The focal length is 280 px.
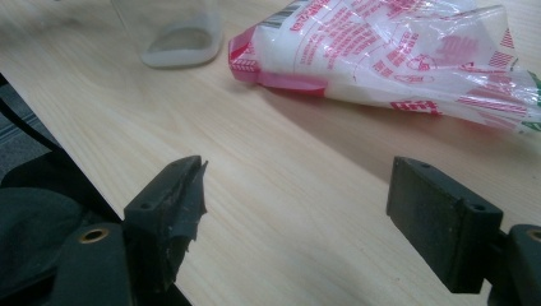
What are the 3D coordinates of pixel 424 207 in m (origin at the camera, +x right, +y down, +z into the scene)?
(0.045, 0.016, 0.080)

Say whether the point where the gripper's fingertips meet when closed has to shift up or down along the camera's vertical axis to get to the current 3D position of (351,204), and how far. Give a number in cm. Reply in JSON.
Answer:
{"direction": "down", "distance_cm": 2.2}

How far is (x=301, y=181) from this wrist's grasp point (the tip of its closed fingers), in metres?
0.056

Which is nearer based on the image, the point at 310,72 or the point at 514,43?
the point at 310,72

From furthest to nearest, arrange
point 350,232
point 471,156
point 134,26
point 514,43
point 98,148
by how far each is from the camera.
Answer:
point 134,26 > point 514,43 > point 98,148 > point 471,156 > point 350,232

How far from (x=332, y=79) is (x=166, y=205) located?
13.7 centimetres

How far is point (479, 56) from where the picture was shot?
0.171m

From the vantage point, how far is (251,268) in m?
0.139

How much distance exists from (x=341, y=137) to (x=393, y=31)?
77mm

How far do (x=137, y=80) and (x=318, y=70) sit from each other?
0.161 meters

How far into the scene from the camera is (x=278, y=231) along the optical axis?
0.149m

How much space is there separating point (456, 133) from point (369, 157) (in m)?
0.061

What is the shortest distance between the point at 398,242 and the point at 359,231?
0.020m

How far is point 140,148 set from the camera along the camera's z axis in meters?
0.193

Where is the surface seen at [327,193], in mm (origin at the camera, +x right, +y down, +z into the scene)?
(33, 23, 161)

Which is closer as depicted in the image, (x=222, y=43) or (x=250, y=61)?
(x=250, y=61)

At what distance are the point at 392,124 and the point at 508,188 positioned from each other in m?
0.072

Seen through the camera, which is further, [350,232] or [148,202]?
[350,232]

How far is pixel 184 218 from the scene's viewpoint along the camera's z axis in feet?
0.268

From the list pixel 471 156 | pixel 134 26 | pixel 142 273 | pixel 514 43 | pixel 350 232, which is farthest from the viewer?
pixel 134 26

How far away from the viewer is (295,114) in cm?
20.0

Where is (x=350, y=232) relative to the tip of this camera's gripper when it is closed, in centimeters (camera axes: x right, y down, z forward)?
(3.3, 3.5, 3.3)

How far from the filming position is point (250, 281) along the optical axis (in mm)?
135

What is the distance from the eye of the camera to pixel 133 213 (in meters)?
0.065

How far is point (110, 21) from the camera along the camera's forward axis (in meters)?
0.315

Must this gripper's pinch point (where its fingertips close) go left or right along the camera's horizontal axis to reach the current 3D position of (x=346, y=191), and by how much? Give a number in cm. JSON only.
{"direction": "right", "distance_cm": 3.5}

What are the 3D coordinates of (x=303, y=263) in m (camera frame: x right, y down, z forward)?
(0.017, 0.055, 0.138)
